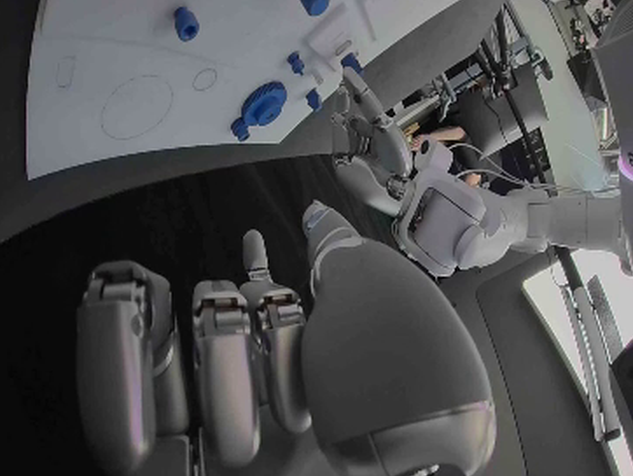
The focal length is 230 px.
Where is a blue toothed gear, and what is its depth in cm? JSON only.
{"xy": [263, 105], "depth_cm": 25.3}
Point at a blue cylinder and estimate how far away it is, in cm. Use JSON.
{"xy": [186, 27], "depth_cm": 9.1}
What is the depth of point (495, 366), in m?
1.37
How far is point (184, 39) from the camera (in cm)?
9.8
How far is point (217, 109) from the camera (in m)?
0.22
